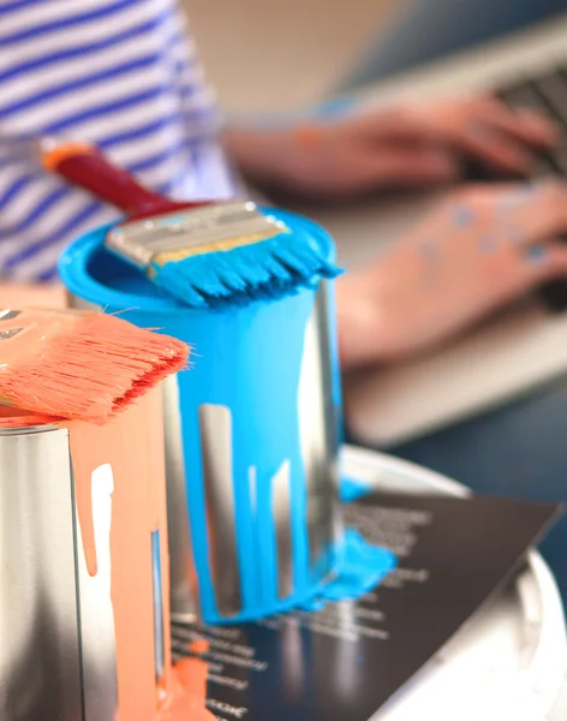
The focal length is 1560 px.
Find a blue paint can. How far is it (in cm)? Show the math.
Location: (239, 435)
Edge pixels: (106, 226), (282, 608)
Apparent span = √((282 − 106)² + (608 − 226)²) = 421 px
True span ≈ 16.8 cm
Depth = focal length × true span ÷ apparent span = 1560 × 16.8 ÷ 421 = 62.3 cm
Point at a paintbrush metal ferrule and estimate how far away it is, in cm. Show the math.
Location: (190, 231)
Edge pixels: (106, 243), (284, 224)
Apparent span = √((284 − 106)² + (243 − 224)²) = 179 px
True span ≈ 7.1 cm
Depth = focal length × true span ÷ apparent span = 1560 × 7.1 ÷ 179 = 61.9 cm
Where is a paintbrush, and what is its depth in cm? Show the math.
Location: (196, 237)
Edge pixels: (42, 160), (335, 275)
Apparent span = √((335 − 42)² + (275 − 160)²) = 315 px
True span ≈ 12.2 cm
Depth = focal length × true span ÷ apparent span = 1560 × 12.2 ÷ 315 = 60.4 cm
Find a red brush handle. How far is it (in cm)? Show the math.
Location: (107, 180)
Edge pixels: (46, 152), (197, 207)
Apparent span = √((197 − 46)² + (207 − 152)²) = 161 px
True span ≈ 7.4 cm
Depth = focal length × true span ÷ apparent span = 1560 × 7.4 ÷ 161 = 71.7 cm
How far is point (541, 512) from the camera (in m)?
0.692
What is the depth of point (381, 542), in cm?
69.0
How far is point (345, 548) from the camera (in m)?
0.685
